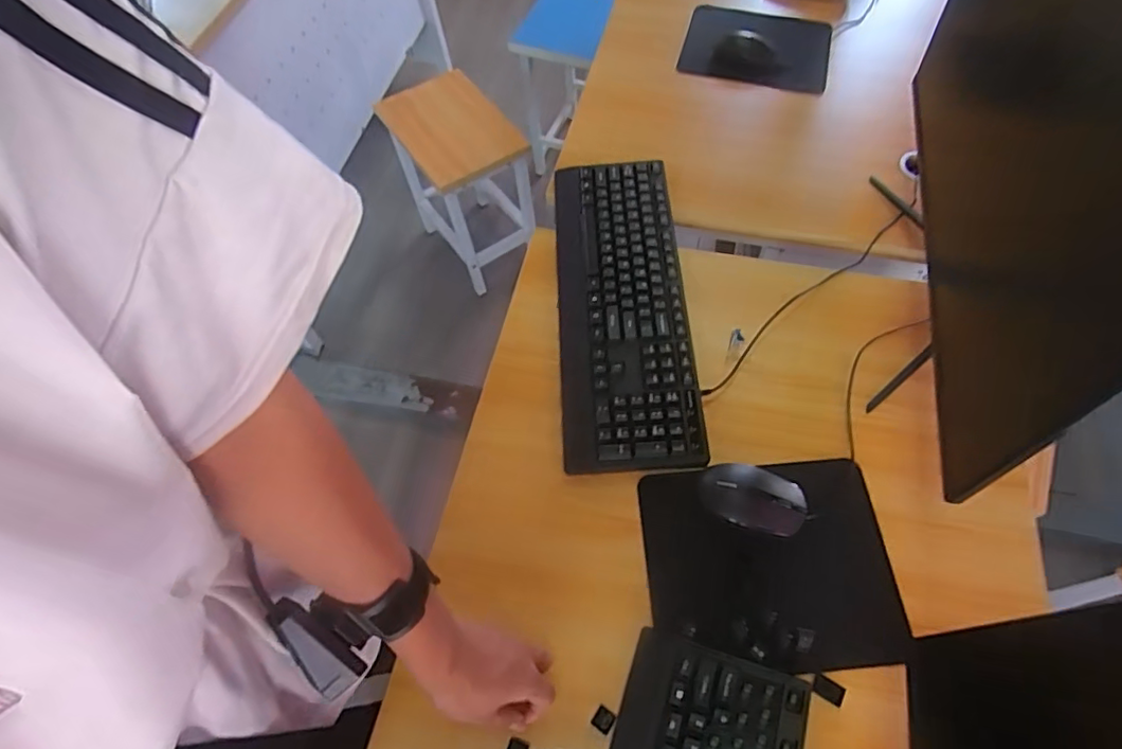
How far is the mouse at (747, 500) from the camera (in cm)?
62.7
